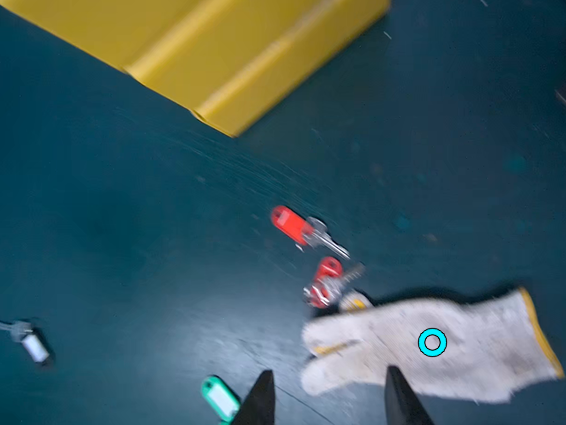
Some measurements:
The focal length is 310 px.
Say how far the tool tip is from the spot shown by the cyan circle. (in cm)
22.6 centimeters
